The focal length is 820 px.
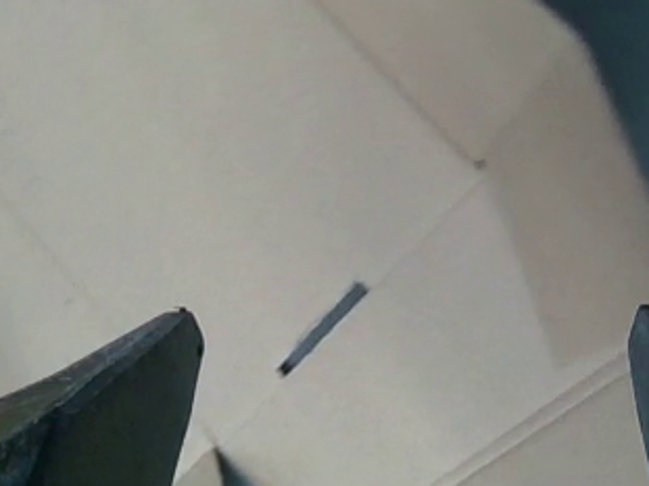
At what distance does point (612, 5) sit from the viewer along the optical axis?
187mm

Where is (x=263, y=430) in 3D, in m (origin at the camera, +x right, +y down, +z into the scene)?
(-0.022, 0.070, 0.314)

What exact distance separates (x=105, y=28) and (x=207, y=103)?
0.05 metres

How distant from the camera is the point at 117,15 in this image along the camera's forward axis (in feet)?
0.91

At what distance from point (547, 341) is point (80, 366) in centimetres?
14.7

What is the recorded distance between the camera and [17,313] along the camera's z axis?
37.7 centimetres

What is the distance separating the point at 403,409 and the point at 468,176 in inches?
3.44

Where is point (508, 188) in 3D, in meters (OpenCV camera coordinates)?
(0.050, -0.015, 0.220)

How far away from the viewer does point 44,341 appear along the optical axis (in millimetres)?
373

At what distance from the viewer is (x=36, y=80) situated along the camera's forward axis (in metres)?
0.31

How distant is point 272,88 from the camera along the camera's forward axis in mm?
253

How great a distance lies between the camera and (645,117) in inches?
7.57

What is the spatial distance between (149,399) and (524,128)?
125 mm

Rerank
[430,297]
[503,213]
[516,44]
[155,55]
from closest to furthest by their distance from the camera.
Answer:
[516,44]
[503,213]
[430,297]
[155,55]

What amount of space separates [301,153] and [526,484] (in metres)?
0.12

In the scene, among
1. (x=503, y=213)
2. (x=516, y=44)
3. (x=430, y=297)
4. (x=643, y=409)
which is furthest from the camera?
(x=430, y=297)

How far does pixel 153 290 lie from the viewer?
1.049ft

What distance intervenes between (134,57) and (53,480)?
0.21m

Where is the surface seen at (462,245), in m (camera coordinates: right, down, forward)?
(0.040, 0.001, 0.236)

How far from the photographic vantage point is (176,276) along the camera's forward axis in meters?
0.31

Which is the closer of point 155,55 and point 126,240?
point 155,55

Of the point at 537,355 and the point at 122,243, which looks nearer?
the point at 537,355

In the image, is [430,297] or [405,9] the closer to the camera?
[405,9]
